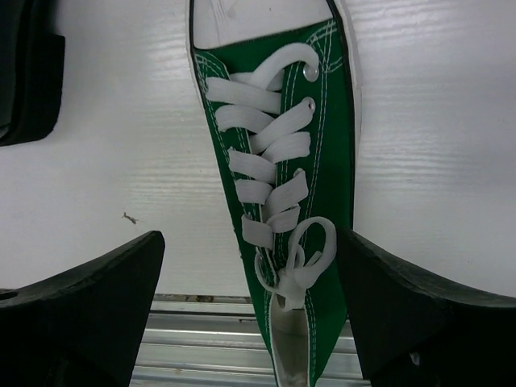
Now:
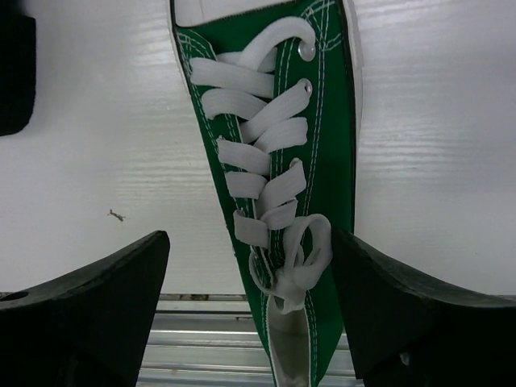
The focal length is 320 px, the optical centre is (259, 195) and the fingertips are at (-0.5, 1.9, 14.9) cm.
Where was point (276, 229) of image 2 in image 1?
[280, 232]
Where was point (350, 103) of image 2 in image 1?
[350, 120]
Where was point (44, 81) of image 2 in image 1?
[70, 92]
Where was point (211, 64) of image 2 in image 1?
[225, 83]
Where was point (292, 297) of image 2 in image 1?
[293, 295]
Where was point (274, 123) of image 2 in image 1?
[280, 137]
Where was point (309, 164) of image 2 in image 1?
[311, 174]
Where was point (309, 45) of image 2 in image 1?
[313, 68]
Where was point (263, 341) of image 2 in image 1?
[265, 338]
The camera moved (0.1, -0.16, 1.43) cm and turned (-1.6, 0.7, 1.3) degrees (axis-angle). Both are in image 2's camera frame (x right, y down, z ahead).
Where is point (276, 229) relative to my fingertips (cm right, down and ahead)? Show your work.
Match in image 1: (280, 232)
Lens distortion: small
With the camera's turn undone = (280, 232) rotated by (1.6, -0.7, -1.3) degrees = (277, 223)
Parallax in y = 223 − 229 = -6 px, too small to triangulate
Depth ≈ 13.4 cm
Right of the camera = (x − centre x) × depth ÷ focal length = (276 − 259) × 13.4 ÷ 320 = 0.7 cm
Down from the camera = (y − centre y) × depth ÷ focal length = (229 − 195) × 13.4 ÷ 320 = 1.4 cm
Offset = (right, down, depth) − fingertips = (0.7, 1.4, 13.4) − (-0.5, 1.9, 14.9) = (1.2, -0.5, -1.5) cm
Between the fingers? maybe
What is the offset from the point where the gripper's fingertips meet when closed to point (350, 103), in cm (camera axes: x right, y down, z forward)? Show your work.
Match in image 1: (350, 120)
Lens distortion: small
With the camera's turn undone = (350, 120) rotated by (1.6, -0.7, -1.3) degrees = (345, 109)
Parallax in y = 109 − 103 = 6 px, too small to triangulate
Depth ≈ 15.7 cm
Right of the camera = (x − centre x) × depth ÷ focal length = (350 − 259) × 15.7 ÷ 320 = 4.5 cm
Down from the camera = (y − centre y) × depth ÷ focal length = (103 − 195) × 15.7 ÷ 320 = -4.5 cm
Offset = (right, down, depth) − fingertips = (4.5, -4.5, 15.7) − (-0.5, 1.9, 14.9) = (5.0, -6.4, 0.8) cm
Between the fingers? no
